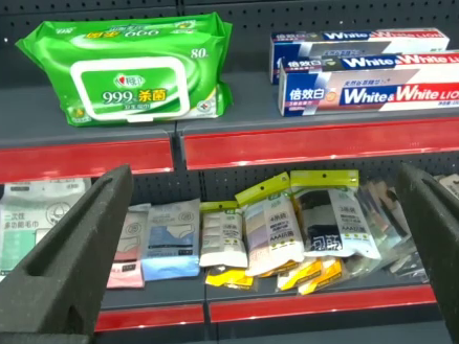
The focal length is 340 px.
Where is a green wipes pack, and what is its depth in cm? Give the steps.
Pixel: (133, 68)
Edges: (48, 75), (221, 66)
Span in pixels = √((221 - 48)² + (75 - 66)²) = 173 px
Actual span ≈ 18.2 cm
Distance = focal length × actual span / span in pixels = 340 × 18.2 / 173 = 35.8 cm
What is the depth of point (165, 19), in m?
0.38
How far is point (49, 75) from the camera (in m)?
0.36
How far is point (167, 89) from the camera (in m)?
0.37
